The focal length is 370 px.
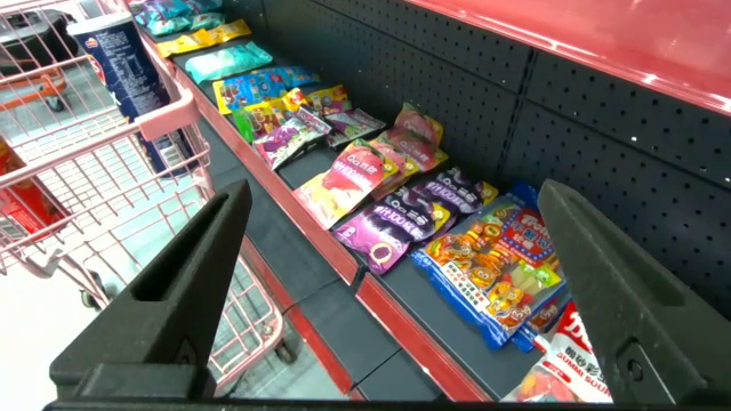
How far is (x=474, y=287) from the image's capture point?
476 millimetres

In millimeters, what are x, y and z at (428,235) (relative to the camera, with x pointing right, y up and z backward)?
(93, -45, -564)

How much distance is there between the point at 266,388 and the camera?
3.048 feet

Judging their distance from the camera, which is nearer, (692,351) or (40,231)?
(692,351)

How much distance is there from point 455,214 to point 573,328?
0.223m

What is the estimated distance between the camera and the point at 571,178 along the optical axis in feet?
1.807

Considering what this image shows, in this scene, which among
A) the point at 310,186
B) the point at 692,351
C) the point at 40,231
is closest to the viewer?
the point at 692,351

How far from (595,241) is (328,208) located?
1.760ft

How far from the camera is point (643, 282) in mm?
85

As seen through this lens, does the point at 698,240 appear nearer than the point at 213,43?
Yes

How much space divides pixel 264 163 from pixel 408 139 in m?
0.284

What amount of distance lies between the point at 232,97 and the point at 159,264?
844mm

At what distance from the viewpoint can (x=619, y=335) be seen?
85 mm

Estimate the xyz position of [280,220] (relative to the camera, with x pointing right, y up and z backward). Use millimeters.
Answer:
(-258, -45, -1125)

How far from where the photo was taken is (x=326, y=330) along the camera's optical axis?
3.041 feet

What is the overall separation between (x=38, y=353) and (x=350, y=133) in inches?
41.80

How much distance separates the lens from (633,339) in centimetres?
8.2

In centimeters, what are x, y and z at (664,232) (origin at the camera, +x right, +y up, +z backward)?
(37.8, -3.3, -48.0)

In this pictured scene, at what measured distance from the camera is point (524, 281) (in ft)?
1.592

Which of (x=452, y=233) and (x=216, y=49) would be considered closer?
(x=452, y=233)

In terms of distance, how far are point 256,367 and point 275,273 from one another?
0.788ft

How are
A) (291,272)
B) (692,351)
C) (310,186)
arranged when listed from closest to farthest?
(692,351)
(310,186)
(291,272)

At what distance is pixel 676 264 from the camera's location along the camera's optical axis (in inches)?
19.07
